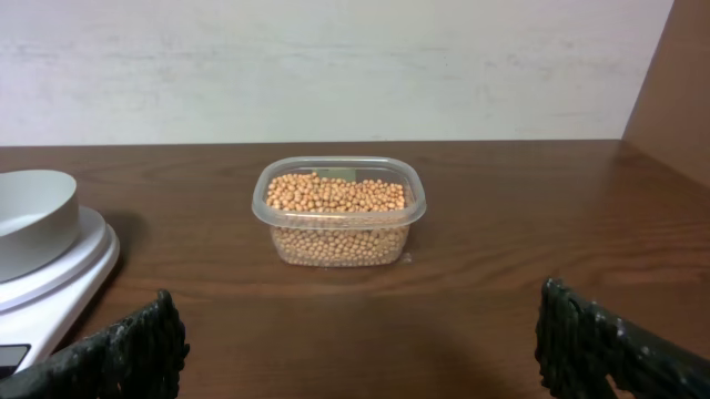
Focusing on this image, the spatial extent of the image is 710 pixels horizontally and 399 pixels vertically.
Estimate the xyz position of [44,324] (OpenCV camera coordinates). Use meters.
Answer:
(-0.231, 0.095, 0.269)

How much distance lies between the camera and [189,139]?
0.602 m

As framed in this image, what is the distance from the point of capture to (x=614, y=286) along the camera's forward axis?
336mm

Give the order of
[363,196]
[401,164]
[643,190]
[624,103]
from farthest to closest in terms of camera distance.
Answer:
[624,103] > [643,190] > [401,164] > [363,196]

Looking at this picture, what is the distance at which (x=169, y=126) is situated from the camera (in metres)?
0.588

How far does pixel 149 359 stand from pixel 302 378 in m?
0.197

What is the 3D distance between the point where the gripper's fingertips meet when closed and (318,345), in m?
0.205

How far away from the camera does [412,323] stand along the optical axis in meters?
0.299

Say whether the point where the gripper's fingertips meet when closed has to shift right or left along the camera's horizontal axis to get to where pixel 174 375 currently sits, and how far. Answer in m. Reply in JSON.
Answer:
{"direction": "left", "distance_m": 0.046}

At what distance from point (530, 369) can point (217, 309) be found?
0.254 meters

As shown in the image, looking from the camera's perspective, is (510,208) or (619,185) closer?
(510,208)

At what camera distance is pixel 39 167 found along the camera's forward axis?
536 millimetres

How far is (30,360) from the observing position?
245 mm

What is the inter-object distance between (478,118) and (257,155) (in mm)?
380

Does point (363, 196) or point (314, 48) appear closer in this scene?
point (363, 196)

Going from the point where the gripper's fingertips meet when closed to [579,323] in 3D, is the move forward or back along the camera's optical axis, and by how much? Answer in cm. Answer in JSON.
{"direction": "back", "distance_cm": 1.9}

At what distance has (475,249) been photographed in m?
0.381

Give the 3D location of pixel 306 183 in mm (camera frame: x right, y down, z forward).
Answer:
(-46, -15, 376)

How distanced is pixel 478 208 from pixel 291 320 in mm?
271

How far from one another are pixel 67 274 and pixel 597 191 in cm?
61.0

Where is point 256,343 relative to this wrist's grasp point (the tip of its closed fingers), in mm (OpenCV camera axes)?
(-74, 79, 187)

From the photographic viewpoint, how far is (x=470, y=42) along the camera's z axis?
558 mm

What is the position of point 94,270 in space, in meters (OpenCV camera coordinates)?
(-0.225, 0.064, 0.313)

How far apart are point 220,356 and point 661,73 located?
29.67 inches

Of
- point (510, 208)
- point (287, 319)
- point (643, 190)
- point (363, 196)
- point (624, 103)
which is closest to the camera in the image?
point (287, 319)

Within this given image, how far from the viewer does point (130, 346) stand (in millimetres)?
77

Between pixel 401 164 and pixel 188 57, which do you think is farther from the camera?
pixel 188 57
